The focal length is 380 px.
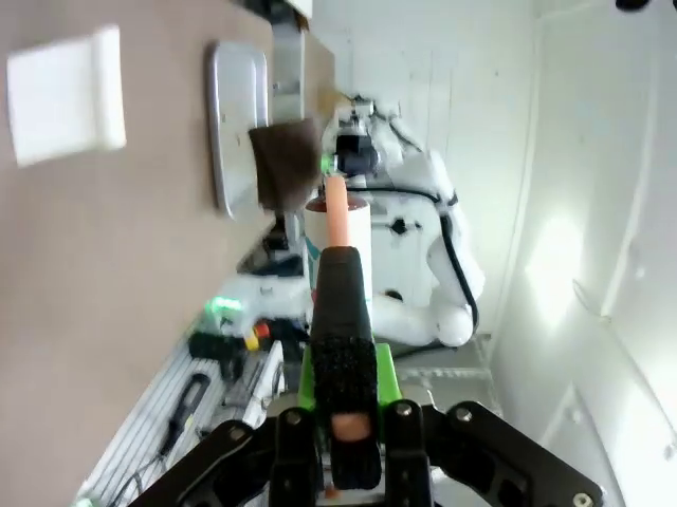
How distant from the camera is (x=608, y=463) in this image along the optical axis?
1.756m

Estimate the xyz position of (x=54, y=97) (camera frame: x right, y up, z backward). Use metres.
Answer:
(-0.254, 0.153, -0.238)

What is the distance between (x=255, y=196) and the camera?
0.876 m

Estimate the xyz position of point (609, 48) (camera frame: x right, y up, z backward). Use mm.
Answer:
(1800, 1542, -1830)

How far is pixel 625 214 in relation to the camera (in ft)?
6.214

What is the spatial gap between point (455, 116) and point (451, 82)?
348 millimetres

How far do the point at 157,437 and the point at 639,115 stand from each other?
269.4 cm

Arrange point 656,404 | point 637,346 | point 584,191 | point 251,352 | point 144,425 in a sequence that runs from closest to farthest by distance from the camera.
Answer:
point 144,425
point 251,352
point 656,404
point 637,346
point 584,191

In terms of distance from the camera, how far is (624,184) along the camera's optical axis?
1.893 metres

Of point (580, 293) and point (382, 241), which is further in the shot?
point (382, 241)

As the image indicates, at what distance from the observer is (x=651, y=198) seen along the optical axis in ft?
5.314

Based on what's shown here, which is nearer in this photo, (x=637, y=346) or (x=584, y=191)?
(x=637, y=346)

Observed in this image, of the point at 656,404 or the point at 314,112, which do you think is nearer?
the point at 656,404

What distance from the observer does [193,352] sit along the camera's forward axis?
0.911 metres

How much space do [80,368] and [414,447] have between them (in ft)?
1.350

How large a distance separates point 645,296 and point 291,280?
1.909 metres

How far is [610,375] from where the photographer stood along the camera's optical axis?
6.301 ft

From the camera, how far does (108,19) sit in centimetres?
31.2

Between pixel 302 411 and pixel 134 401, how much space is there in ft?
1.537

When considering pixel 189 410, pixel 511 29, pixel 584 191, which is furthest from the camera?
pixel 511 29

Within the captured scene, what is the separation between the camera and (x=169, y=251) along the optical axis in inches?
21.63

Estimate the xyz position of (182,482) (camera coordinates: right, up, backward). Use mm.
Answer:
(-41, -52, -80)

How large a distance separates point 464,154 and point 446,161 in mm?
198
